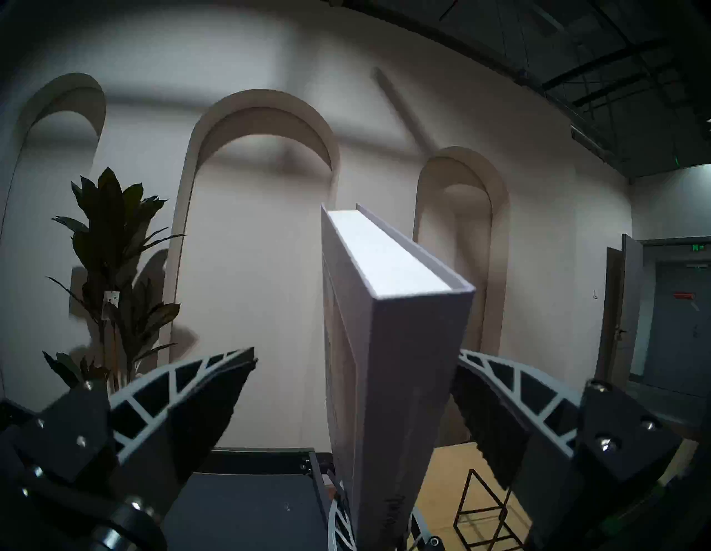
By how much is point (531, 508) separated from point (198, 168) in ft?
5.848

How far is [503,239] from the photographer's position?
1.903 metres

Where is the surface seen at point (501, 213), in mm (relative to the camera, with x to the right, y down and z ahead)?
(1135, -457, 1951)

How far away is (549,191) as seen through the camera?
2.019m

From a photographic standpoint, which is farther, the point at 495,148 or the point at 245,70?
the point at 495,148

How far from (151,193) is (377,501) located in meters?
1.549

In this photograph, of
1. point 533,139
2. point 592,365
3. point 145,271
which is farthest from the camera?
point 592,365

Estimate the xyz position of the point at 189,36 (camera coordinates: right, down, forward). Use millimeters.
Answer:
(-920, -1356, 1225)

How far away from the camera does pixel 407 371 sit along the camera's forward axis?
81 mm

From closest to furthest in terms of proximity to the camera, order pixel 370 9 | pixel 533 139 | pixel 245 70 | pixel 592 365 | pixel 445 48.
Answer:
pixel 245 70 → pixel 370 9 → pixel 445 48 → pixel 533 139 → pixel 592 365

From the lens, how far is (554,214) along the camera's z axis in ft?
6.659

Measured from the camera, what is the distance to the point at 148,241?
1.183m

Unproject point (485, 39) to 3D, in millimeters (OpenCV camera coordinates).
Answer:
(1834, -3200, 3043)

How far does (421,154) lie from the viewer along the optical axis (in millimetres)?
1647

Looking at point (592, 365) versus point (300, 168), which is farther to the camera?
point (592, 365)

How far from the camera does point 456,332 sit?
0.077 m

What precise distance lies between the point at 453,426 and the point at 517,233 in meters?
1.509

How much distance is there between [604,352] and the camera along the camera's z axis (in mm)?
2594

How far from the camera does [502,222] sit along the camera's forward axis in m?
1.932

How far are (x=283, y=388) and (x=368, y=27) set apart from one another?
237.6cm

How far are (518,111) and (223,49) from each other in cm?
217.1

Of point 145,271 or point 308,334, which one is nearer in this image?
point 145,271

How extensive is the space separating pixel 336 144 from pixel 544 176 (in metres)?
1.741
